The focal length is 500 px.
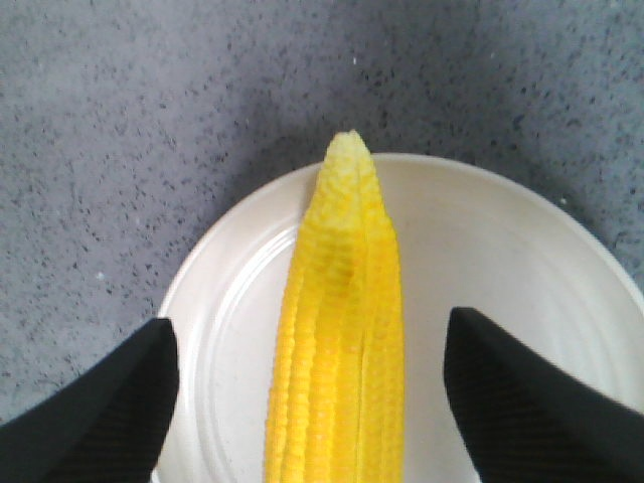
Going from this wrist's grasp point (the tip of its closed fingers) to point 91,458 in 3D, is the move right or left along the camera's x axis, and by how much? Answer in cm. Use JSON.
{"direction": "left", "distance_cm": 3.3}

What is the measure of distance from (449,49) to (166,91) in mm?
136

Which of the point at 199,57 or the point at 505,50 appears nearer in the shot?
the point at 505,50

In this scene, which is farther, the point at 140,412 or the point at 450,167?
the point at 450,167

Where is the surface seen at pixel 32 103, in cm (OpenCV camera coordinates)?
(-15.1, -6.3, 27.1)

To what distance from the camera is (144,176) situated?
0.249m

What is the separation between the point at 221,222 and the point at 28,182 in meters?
0.132

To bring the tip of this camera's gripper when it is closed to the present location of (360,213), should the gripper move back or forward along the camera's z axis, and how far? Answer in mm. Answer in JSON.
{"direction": "forward", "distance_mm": 45}

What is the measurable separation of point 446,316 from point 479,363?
10.0cm

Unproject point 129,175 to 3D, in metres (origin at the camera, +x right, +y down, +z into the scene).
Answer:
(-0.092, -0.022, 0.251)

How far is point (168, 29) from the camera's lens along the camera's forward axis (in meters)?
0.252

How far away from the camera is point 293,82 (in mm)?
231

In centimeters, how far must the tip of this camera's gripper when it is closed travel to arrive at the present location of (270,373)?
10.5

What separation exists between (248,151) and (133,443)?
160mm

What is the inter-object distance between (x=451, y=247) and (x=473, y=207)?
0.74 inches

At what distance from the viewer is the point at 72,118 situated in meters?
0.263

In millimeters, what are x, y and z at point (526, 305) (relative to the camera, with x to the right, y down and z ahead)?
(81, 32, 188)

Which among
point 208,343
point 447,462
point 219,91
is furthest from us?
point 219,91

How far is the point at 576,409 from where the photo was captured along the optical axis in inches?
3.00

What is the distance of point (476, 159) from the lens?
0.206m

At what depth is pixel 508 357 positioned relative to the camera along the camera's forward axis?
93 mm

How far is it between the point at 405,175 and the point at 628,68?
96mm

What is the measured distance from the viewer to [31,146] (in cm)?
27.0

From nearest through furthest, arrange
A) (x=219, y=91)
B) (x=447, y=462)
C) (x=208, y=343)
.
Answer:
1. (x=447, y=462)
2. (x=208, y=343)
3. (x=219, y=91)

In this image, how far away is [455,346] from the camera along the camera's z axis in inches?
4.48

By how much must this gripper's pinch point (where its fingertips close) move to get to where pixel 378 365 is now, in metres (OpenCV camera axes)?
(0.022, 0.018, 0.041)

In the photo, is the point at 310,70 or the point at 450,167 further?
the point at 310,70
